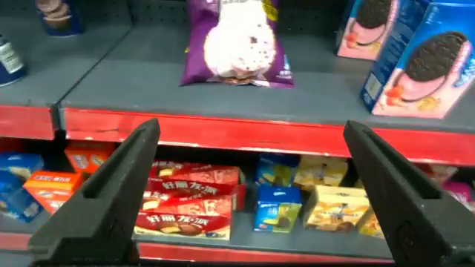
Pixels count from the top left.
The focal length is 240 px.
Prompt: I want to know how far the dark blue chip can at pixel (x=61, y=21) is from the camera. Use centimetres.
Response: 45.4 cm.

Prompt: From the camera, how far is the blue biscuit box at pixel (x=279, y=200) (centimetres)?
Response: 55.5 cm from the camera.

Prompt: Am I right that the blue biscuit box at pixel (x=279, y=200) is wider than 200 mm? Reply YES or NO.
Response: NO.

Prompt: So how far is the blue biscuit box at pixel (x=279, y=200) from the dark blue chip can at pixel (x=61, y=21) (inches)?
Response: I'd say 22.5 in.

